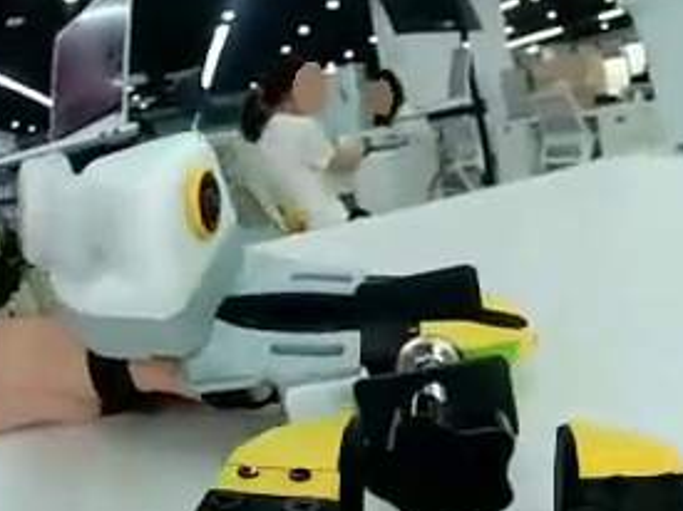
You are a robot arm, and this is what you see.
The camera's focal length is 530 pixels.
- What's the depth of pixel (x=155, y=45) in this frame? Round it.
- 200 inches.
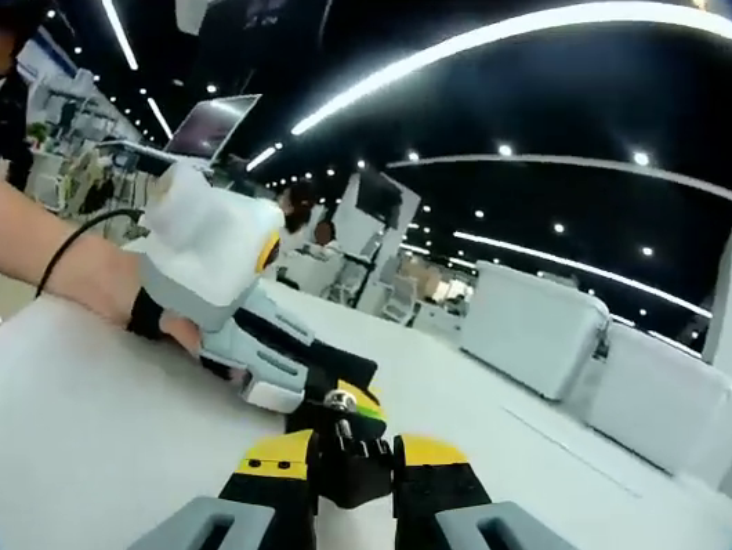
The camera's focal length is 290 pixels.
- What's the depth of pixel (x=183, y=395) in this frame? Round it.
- 5 inches.
